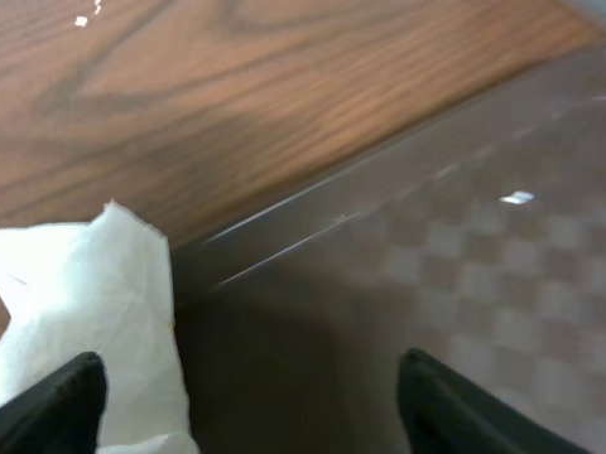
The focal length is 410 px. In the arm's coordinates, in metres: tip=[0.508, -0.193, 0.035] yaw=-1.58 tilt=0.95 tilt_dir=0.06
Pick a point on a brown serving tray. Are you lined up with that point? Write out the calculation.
Brown serving tray: at (393, 262)
Where the gripper would land if lowered straight down: (259, 391)
Gap right in the picture ≈ 0.047 m
Gap up in the picture ≈ 0.041 m
Picture right, in the arm's axes = (cos(yaw), sin(yaw)) = (cos(-1.58), sin(-1.58)) = (-0.009, -1.000)
Picture up, in the arm's axes = (-sin(yaw), cos(yaw)) = (1.000, -0.009)
Move = gap right × picture right + gap up × picture up = 0.047 × (-0.009, -1.000) + 0.041 × (1.000, -0.009) = (0.041, -0.047) m
New position = tip + move = (0.508, -0.193) + (0.041, -0.047) = (0.549, -0.240) m
Distance to move = √(0.041² + (-0.047)²) = 0.062 m
Lined up (within 0.02 m)? 0.062 ≥ 0.02, so no
